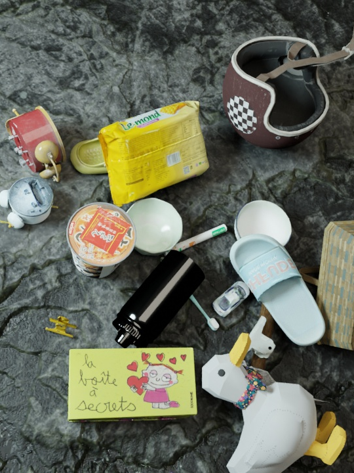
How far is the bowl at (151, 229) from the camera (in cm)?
119.3
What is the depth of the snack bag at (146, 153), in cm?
120.0
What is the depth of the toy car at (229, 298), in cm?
119.8
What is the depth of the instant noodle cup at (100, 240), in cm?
112.2
